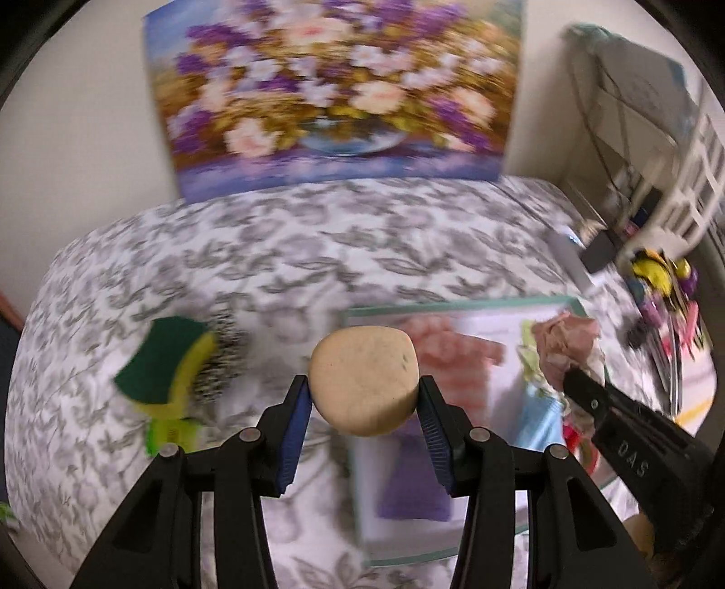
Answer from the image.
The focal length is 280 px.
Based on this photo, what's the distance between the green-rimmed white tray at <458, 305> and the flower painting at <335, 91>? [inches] approx. 13.5 inches
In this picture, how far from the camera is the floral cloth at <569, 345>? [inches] approx. 5.6 inches
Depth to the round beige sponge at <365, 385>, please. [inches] approx. 4.2 inches
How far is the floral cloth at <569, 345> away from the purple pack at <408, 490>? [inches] approx. 6.3 inches
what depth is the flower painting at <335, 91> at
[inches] approx. 12.2 inches
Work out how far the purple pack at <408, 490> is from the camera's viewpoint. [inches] approx. 7.3 inches
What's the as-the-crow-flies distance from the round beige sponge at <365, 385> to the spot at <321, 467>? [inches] approx. 6.1 inches
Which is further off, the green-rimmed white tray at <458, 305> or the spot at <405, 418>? the green-rimmed white tray at <458, 305>
